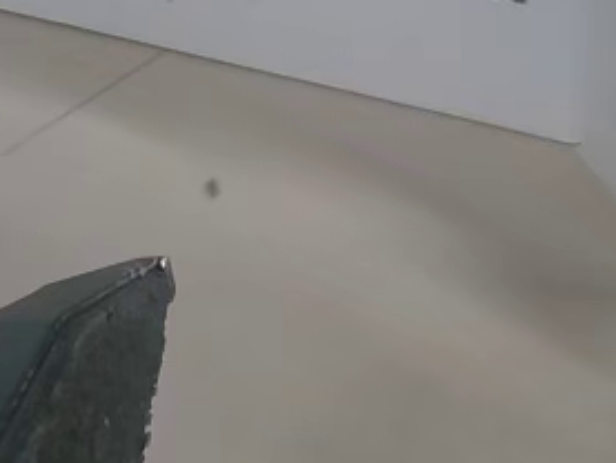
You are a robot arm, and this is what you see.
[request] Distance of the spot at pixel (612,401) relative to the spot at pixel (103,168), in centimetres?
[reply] 15.3cm.
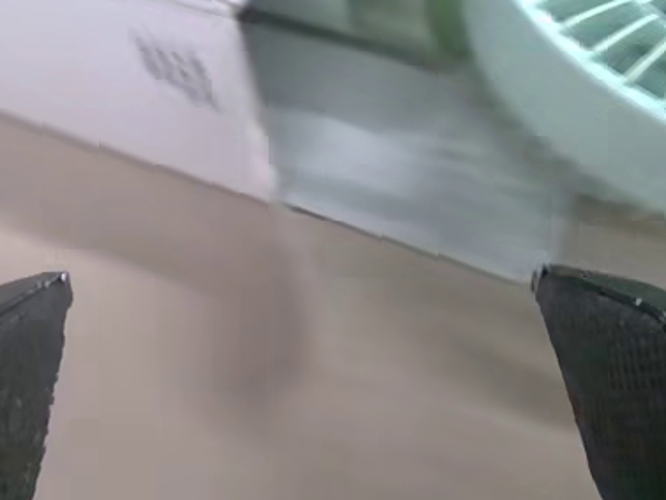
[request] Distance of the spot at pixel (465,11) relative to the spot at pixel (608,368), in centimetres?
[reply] 11.3cm.
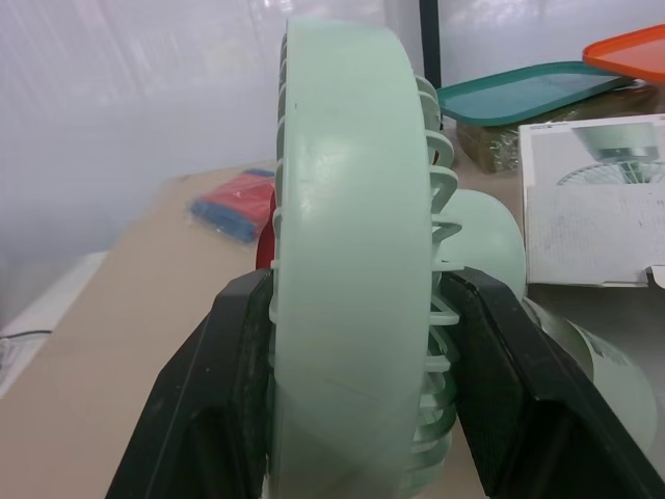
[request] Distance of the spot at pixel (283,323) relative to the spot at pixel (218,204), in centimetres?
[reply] 48.5cm.
